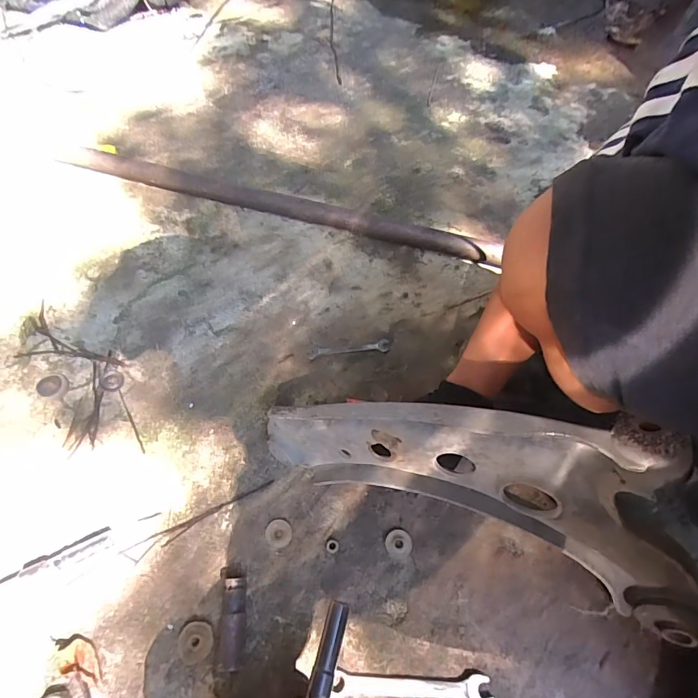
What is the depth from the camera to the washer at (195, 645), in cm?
43.4
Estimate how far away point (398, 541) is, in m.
0.49
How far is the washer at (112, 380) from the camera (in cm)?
56.1
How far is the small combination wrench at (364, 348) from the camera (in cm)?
59.7
